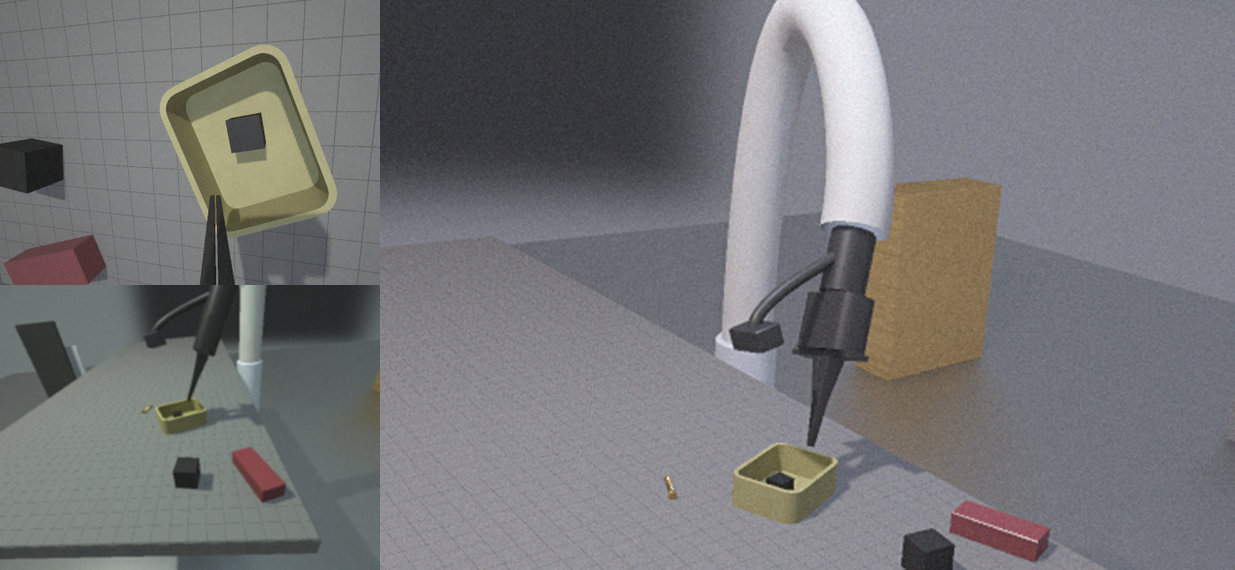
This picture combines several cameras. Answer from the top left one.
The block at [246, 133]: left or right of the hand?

right

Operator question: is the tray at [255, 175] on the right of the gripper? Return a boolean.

True

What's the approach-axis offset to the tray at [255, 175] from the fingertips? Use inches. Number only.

1.7

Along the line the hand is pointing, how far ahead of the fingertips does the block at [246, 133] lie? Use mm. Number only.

38

